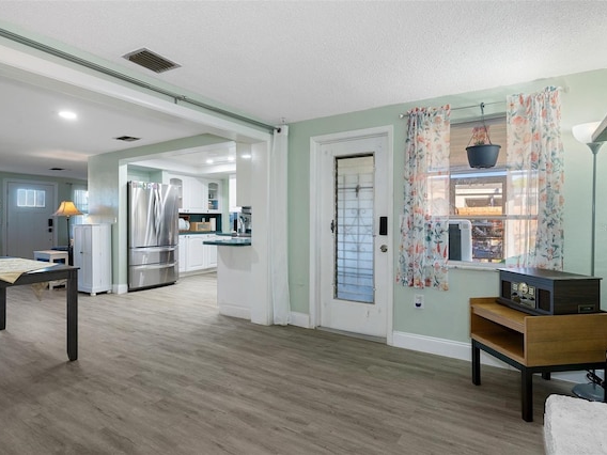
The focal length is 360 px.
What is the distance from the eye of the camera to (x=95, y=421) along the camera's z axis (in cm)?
216

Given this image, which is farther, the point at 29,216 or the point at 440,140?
the point at 29,216

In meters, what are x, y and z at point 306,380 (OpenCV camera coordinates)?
(0.02, 1.18, 2.77)

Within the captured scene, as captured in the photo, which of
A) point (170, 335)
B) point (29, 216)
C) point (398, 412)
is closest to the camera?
point (398, 412)

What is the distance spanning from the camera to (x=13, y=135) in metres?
4.91

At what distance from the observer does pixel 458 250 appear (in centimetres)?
334

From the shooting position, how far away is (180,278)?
764 cm

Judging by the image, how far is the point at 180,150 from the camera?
17.4 ft

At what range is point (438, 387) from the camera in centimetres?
268

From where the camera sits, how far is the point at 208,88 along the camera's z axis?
3.14 m

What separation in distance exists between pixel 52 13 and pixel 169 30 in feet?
2.04

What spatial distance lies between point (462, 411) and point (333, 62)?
255 cm

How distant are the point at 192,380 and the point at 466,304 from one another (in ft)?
7.92

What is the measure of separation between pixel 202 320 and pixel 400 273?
2475mm

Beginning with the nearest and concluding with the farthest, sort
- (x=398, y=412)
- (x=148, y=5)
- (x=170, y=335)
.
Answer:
(x=148, y=5), (x=398, y=412), (x=170, y=335)

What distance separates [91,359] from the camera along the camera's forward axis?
10.3 ft

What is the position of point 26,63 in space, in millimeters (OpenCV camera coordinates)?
(-1672, -989, 2127)

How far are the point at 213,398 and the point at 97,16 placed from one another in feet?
8.19

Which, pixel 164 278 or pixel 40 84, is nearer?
pixel 40 84

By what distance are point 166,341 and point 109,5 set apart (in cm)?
295

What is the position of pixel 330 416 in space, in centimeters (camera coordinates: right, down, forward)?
(17, 119, 226)

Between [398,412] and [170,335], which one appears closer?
[398,412]

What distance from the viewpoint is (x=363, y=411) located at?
7.62 feet
